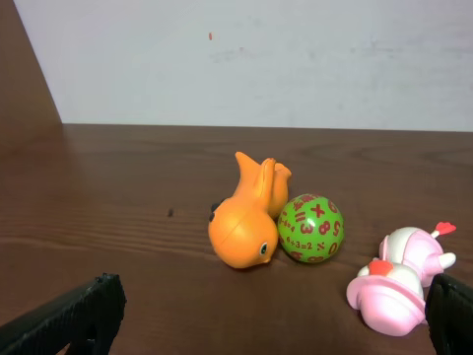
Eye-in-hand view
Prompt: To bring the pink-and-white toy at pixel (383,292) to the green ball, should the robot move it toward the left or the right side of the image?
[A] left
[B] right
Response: A

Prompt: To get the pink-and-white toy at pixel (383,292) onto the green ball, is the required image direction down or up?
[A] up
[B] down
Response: A

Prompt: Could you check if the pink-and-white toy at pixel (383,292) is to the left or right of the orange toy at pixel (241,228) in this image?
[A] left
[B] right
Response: B

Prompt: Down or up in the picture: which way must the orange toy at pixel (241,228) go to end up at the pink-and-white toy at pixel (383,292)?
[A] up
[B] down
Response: B

